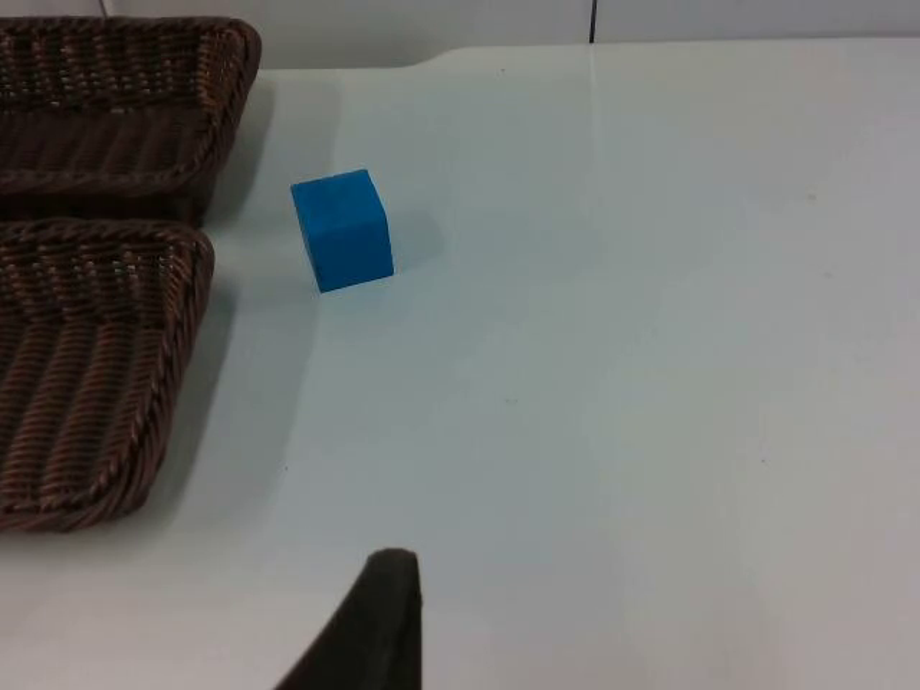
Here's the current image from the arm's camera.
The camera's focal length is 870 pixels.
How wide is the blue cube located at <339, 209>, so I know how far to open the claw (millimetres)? 50mm
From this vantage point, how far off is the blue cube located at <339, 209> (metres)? 0.524m
